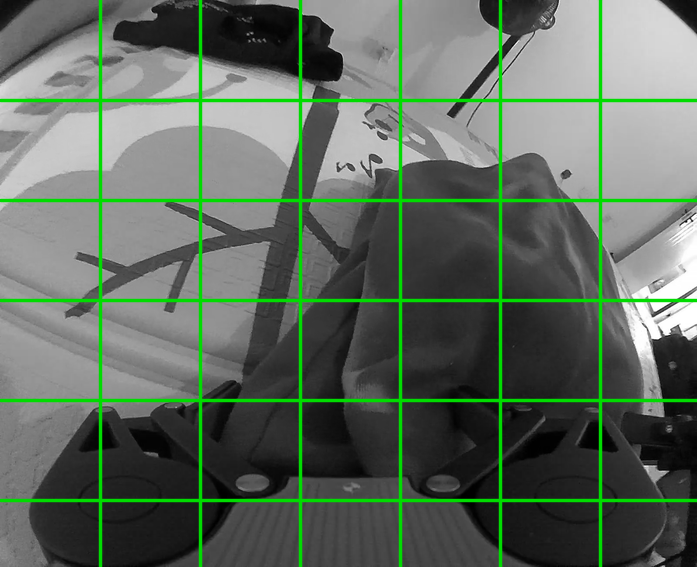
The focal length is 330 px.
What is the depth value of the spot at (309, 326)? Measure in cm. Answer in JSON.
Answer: {"estimate_cm": 14.3}
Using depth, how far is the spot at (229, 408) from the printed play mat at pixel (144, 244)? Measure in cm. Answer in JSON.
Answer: {"estimate_cm": 9.4}
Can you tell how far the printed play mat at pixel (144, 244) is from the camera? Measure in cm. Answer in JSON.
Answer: {"estimate_cm": 13.8}
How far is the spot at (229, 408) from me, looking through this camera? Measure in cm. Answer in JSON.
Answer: {"estimate_cm": 11.3}
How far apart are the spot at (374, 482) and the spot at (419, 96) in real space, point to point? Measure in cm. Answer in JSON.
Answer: {"estimate_cm": 153.3}
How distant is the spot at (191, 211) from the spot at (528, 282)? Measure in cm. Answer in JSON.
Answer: {"estimate_cm": 17.7}
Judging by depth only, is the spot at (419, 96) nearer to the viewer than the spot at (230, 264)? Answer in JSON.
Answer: {"estimate": false}
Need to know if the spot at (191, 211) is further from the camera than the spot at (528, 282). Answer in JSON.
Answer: {"estimate": true}
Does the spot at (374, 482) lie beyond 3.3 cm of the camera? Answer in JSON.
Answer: {"estimate": true}
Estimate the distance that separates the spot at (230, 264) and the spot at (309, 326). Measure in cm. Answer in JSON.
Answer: {"estimate_cm": 5.5}
